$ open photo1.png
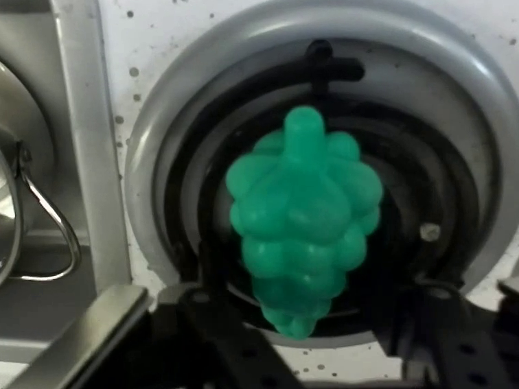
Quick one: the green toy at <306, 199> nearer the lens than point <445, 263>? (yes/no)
yes
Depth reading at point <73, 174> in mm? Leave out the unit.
220
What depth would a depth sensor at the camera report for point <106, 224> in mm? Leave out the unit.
195
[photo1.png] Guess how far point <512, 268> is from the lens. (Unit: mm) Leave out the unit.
195
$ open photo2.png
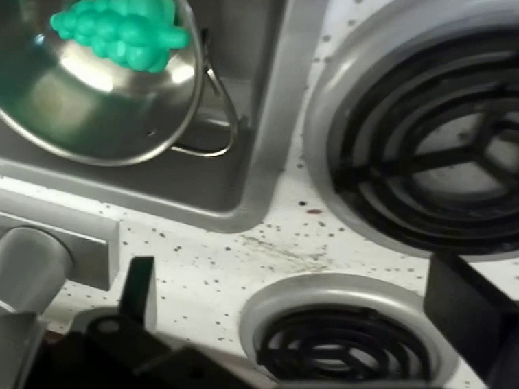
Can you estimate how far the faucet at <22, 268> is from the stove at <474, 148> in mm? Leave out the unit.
245
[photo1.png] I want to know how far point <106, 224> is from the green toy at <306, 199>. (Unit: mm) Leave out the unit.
99
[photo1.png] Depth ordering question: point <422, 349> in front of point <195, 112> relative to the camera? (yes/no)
yes
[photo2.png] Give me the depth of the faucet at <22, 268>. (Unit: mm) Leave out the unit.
285
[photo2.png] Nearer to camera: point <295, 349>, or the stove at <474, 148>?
stove at <474, 148>
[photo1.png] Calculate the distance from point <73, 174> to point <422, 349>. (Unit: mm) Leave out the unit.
167
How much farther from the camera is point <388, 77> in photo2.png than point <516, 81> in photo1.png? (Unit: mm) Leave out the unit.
39
